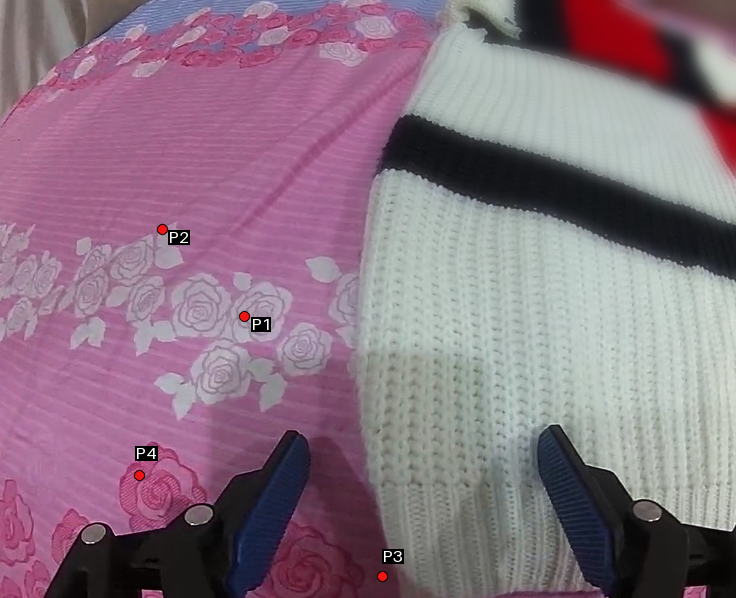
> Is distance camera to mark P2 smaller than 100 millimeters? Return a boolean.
False
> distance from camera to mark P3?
~98 millimeters.
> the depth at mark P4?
~115 millimeters.
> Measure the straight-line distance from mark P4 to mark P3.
~89 millimeters.
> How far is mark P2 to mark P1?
~62 millimeters.
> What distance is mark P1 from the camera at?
~144 millimeters.
